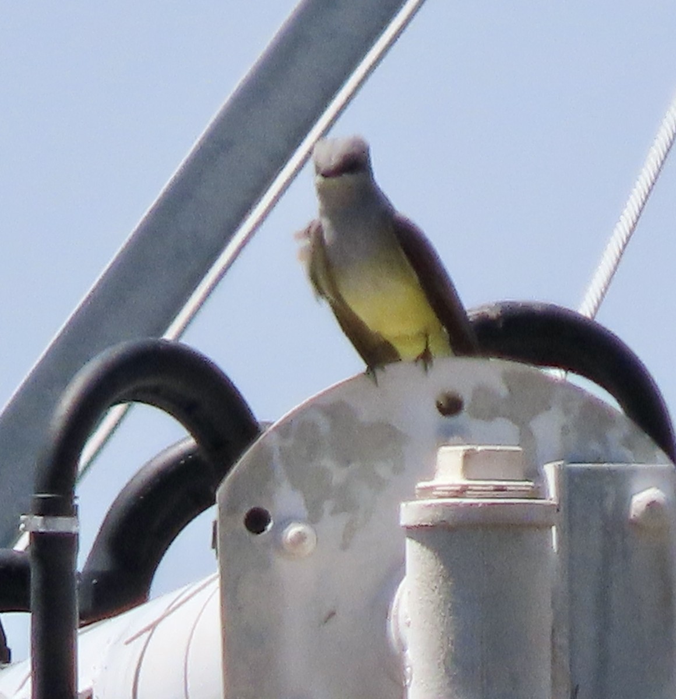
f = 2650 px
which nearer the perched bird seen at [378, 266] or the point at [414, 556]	point at [414, 556]
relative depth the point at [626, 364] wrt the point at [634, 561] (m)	0.22
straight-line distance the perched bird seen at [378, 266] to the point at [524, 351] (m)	0.43
